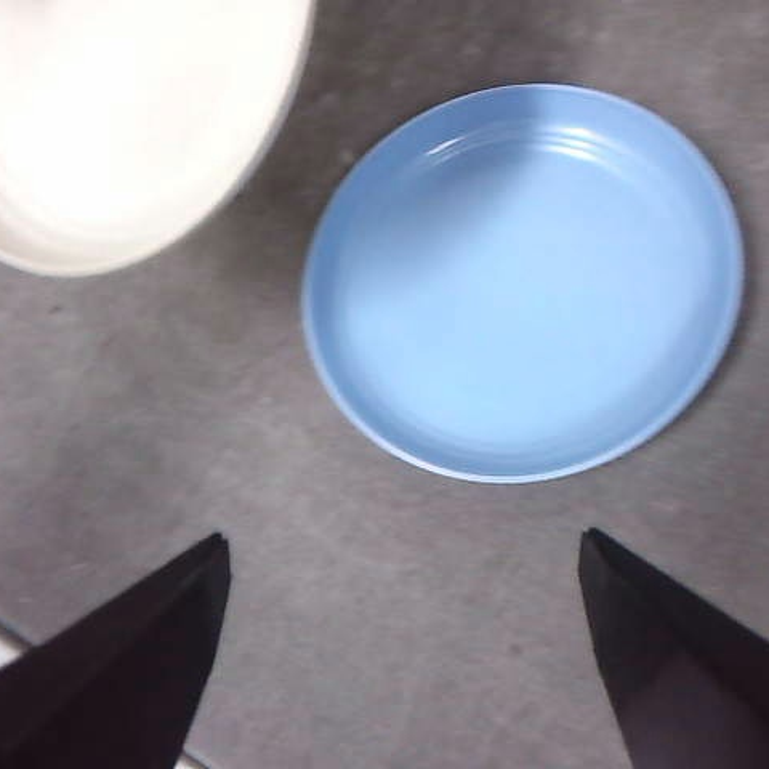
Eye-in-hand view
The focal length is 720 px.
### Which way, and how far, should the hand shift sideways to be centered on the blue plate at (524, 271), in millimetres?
59 mm to the right

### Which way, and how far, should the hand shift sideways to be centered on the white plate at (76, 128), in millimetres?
147 mm to the left

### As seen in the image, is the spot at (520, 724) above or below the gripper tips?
below

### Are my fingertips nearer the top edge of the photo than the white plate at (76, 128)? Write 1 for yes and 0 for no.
0

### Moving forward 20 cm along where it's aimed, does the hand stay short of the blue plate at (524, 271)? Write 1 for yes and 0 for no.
1

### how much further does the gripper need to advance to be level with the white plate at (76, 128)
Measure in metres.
0.24 m

